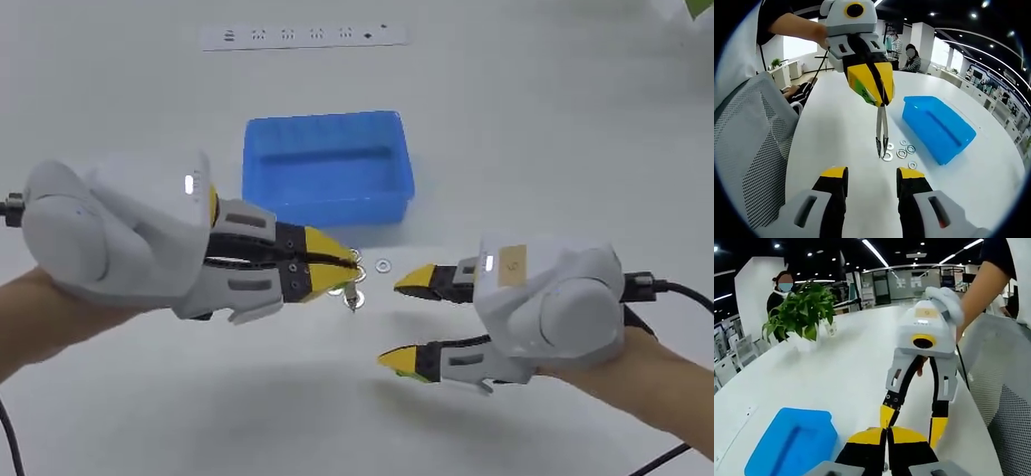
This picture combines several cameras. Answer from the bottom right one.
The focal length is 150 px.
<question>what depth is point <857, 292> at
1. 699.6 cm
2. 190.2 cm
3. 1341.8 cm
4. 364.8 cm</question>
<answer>2. 190.2 cm</answer>
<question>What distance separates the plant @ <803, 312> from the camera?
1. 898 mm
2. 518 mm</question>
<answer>2. 518 mm</answer>
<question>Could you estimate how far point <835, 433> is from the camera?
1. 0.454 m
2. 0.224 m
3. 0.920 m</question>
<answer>2. 0.224 m</answer>
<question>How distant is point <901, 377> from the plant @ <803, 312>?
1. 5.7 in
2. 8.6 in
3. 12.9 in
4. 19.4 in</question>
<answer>4. 19.4 in</answer>
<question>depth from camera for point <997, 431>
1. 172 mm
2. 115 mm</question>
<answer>1. 172 mm</answer>
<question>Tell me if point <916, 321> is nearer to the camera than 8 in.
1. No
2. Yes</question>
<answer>2. Yes</answer>
